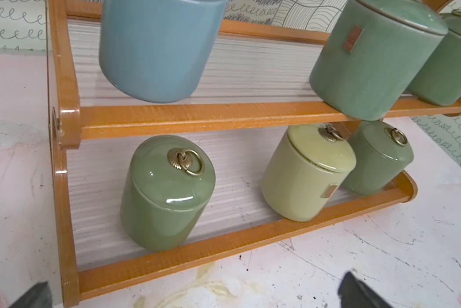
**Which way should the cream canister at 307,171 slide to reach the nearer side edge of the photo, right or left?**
Right.

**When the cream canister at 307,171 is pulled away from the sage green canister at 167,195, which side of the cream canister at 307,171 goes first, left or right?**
Right.

